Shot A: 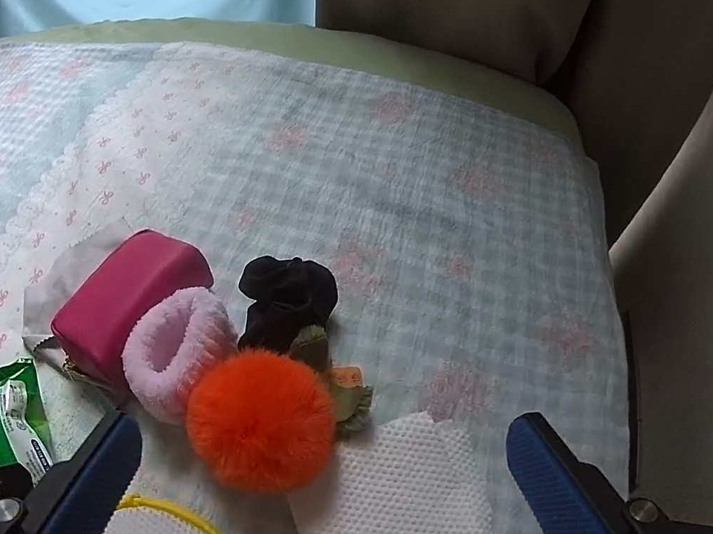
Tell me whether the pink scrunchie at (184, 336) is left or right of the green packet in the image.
right

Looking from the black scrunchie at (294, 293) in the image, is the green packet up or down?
down

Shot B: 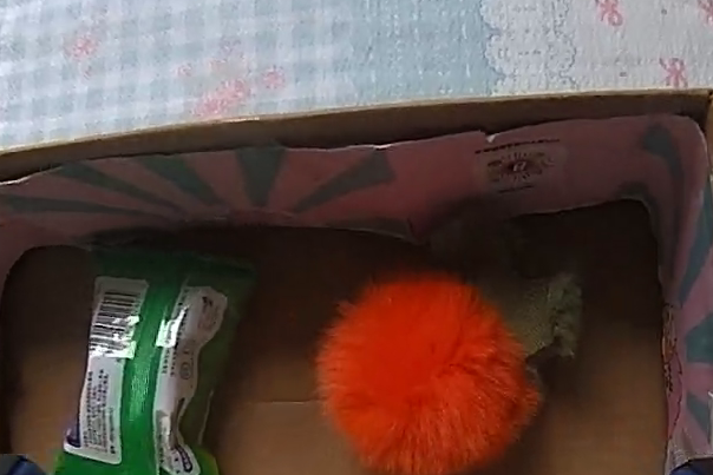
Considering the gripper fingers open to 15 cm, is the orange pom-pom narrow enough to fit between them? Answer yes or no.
Yes.

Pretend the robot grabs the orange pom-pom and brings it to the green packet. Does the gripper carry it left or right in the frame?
left

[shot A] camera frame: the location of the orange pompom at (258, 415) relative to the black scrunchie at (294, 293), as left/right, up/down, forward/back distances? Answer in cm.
1.3 left, 5.5 down, 5.8 back

